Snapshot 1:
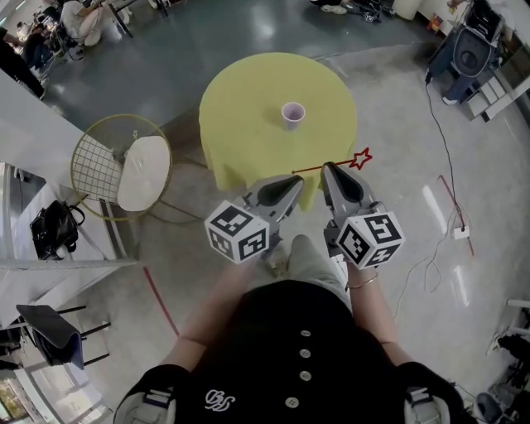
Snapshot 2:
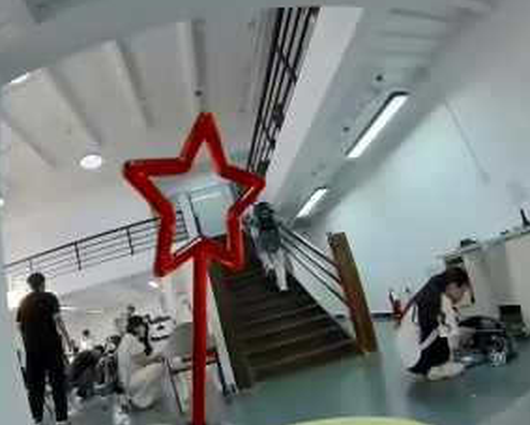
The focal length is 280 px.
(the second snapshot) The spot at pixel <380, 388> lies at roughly 1.64 m from the camera.
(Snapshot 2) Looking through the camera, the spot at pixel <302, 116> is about 2.96 m away.
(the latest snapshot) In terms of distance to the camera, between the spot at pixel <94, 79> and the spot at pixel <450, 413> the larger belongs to the spot at pixel <94, 79>.
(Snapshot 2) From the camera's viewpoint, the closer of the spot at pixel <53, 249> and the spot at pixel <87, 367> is the spot at pixel <87, 367>.
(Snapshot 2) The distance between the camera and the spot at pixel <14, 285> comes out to 5.23 m.
